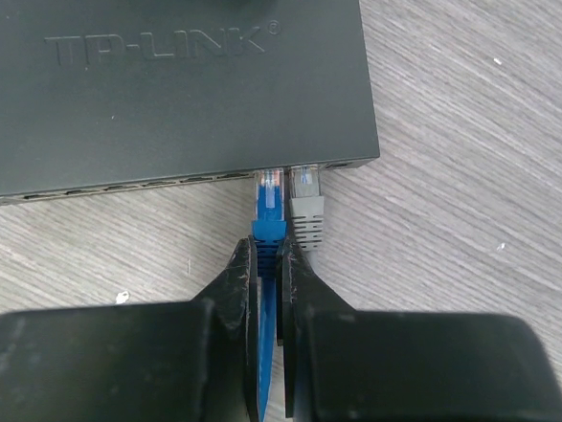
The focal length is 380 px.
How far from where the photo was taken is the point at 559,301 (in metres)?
0.181

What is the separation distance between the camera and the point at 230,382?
0.063m

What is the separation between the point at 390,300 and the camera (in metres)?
0.169

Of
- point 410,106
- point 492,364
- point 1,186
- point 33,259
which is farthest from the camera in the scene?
point 410,106

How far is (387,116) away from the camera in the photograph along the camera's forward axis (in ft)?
0.569

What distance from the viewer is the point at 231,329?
67mm

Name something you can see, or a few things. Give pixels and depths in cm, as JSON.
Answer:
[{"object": "switch", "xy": [165, 84], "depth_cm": 13.5}, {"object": "grey plug", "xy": [305, 205], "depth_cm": 15.5}, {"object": "blue plug", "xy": [269, 209], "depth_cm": 14.6}]

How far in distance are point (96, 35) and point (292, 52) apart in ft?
0.235

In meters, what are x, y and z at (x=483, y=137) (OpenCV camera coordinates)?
(0.098, -0.036, 0.180)

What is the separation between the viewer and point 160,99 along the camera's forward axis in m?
0.135

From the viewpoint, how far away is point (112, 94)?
133mm

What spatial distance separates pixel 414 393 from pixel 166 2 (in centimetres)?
15.1

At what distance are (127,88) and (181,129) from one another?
2.4cm

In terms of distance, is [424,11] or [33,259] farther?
[424,11]

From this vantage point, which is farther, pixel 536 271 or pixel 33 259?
pixel 536 271

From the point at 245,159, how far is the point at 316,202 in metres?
0.036

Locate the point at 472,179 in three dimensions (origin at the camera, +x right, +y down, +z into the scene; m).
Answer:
(0.091, -0.015, 0.178)

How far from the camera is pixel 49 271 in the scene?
0.150m
